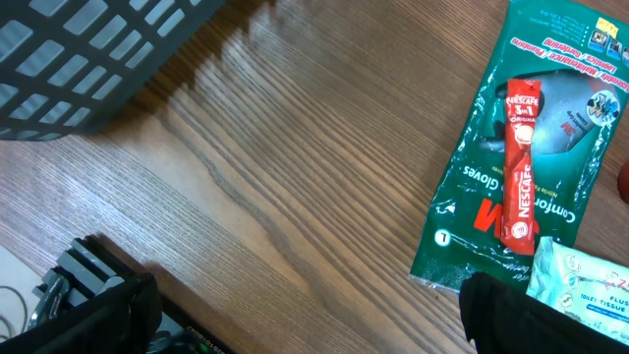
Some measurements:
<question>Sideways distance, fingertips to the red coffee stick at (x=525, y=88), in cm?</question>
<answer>19 to the right</answer>
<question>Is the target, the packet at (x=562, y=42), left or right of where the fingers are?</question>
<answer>right</answer>
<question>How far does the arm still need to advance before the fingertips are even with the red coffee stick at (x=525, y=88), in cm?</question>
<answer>22</answer>
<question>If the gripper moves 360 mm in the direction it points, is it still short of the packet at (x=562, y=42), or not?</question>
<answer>No</answer>
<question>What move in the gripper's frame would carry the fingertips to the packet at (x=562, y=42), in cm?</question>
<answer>23 to the right, 6 up, 24 forward</answer>
